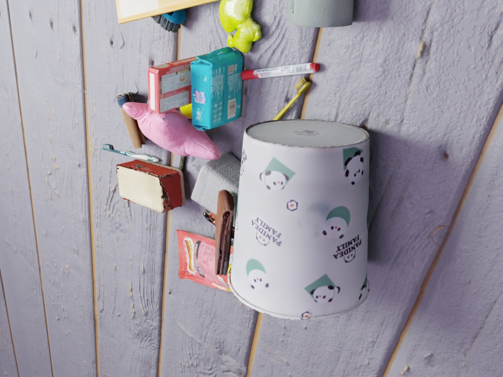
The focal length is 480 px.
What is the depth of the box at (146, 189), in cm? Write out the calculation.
Edge pixels: (117, 177), (184, 194)
Real size across the view: about 15.1 cm
Size in the image = sqrt((184 - 117)^2 + (194 - 177)^2) = 69 px
Distance = focal length * real size / size in the image = 480 * 15.1 / 69 = 105.0 cm
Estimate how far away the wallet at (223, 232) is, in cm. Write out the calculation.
Edge pixels: (226, 190), (219, 275)
Real size across the view: about 14.6 cm
Size in the image = sqrt((226 - 219)^2 + (275 - 190)^2) = 85 px
Distance = focal length * real size / size in the image = 480 * 14.6 / 85 = 82.4 cm
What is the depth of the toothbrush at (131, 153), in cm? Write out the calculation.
Edge pixels: (102, 146), (160, 161)
Real size across the view: about 13.9 cm
Size in the image = sqrt((160 - 102)^2 + (161 - 146)^2) = 60 px
Distance = focal length * real size / size in the image = 480 * 13.9 / 60 = 111.2 cm
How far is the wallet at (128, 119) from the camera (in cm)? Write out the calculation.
Edge pixels: (124, 93), (138, 148)
Real size across the view: about 12.2 cm
Size in the image = sqrt((138 - 124)^2 + (148 - 93)^2) = 57 px
Distance = focal length * real size / size in the image = 480 * 12.2 / 57 = 102.7 cm
